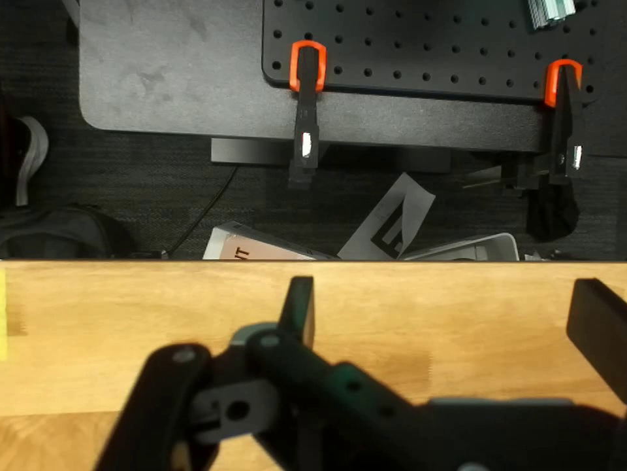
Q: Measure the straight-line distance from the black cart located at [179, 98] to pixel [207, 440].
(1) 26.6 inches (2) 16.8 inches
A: 2
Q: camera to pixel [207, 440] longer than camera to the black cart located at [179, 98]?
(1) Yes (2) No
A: 2
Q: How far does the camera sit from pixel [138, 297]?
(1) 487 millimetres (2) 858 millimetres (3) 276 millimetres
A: 1
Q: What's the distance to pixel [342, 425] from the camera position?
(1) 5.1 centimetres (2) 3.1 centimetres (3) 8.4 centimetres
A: 3
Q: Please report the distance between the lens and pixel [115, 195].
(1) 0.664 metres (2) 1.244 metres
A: 2
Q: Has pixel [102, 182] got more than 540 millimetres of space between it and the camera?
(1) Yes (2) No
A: 1
